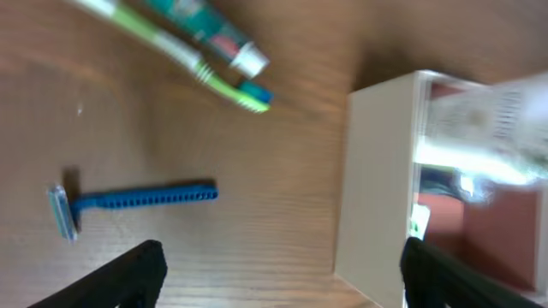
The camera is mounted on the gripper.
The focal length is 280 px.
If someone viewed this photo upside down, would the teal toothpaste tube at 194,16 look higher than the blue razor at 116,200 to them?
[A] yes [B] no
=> B
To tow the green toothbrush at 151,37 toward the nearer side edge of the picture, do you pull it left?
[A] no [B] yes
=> B
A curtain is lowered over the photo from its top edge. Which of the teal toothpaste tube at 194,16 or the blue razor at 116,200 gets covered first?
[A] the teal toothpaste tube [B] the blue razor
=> A
